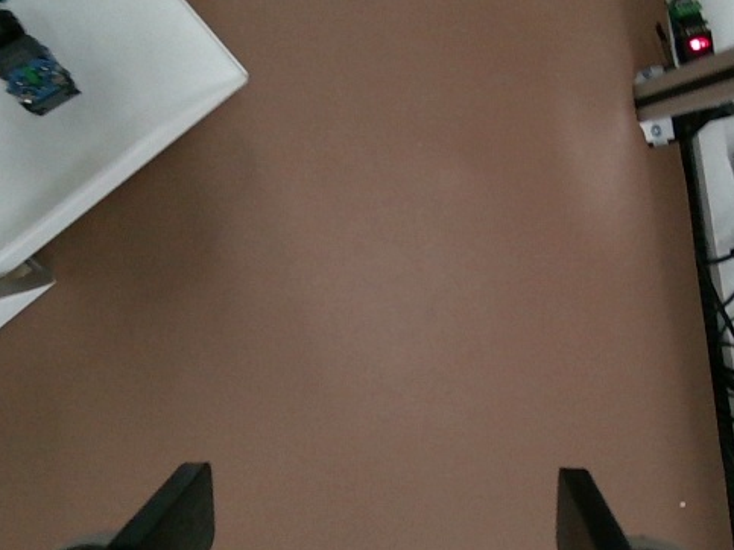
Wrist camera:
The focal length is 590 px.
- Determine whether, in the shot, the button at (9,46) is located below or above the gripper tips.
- In the shot, the button at (9,46) is above the gripper tips.
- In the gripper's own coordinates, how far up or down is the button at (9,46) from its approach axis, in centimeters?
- Move 17.8 centimeters up.
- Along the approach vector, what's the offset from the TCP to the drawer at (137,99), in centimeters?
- 28.5 centimeters.
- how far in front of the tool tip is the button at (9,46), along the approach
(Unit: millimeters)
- Around 238 millimeters forward.
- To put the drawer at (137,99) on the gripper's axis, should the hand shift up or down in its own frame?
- It's up.
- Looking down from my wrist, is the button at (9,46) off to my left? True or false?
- true
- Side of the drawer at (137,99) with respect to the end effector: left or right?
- My answer: left.
